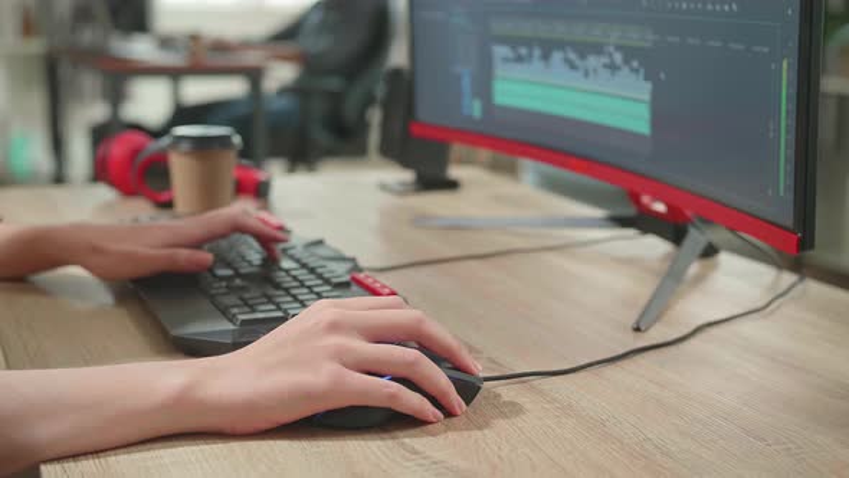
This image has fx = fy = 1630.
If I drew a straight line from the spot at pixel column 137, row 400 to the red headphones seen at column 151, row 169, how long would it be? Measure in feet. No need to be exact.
3 ft
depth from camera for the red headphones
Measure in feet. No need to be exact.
6 ft
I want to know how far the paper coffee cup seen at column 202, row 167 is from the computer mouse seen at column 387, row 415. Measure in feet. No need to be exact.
2 ft
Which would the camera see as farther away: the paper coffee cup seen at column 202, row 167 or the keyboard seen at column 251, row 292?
the paper coffee cup
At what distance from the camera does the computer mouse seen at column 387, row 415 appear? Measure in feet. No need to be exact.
4 ft
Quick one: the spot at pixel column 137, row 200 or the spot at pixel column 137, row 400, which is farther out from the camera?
the spot at pixel column 137, row 200
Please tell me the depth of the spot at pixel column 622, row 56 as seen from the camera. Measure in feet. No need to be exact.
5 ft
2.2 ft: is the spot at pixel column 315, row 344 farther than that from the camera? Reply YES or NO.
YES
